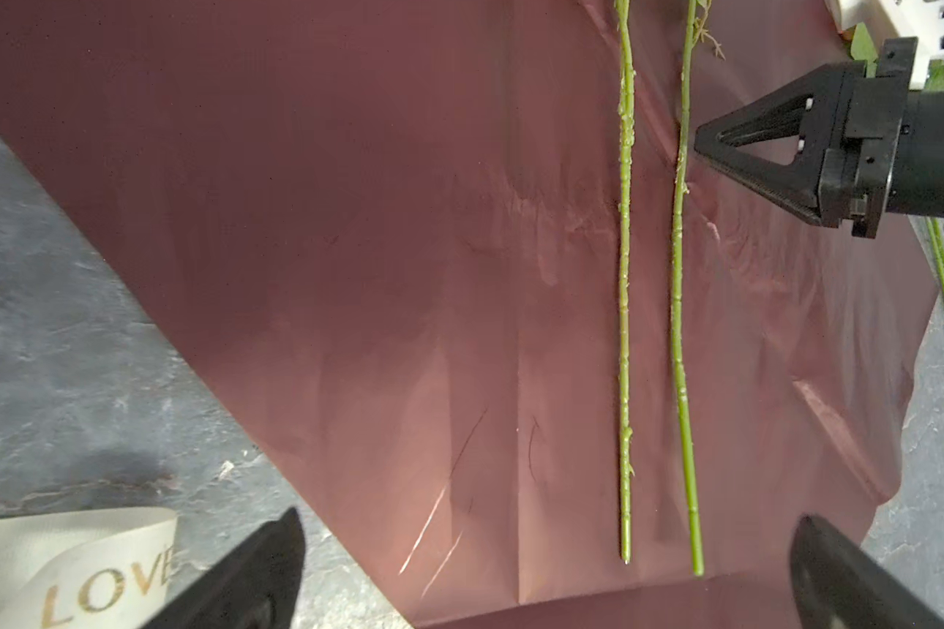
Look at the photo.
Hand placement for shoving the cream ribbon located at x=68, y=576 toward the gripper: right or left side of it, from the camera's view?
left
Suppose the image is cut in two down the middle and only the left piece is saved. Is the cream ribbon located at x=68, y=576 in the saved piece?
yes
